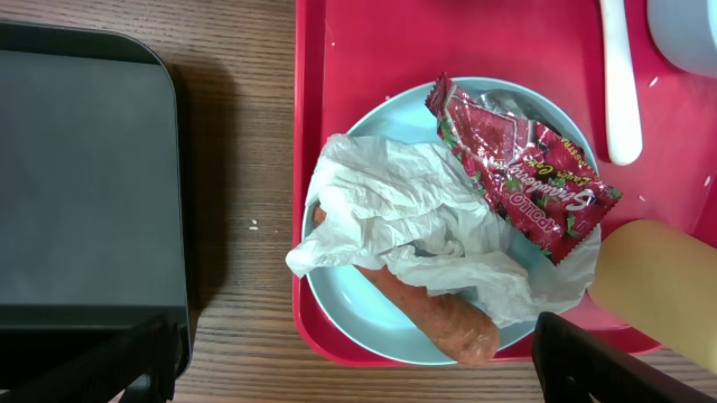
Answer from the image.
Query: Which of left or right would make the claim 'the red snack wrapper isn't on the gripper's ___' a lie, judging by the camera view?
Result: Right
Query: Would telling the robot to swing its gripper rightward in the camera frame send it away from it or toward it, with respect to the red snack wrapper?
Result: Toward it
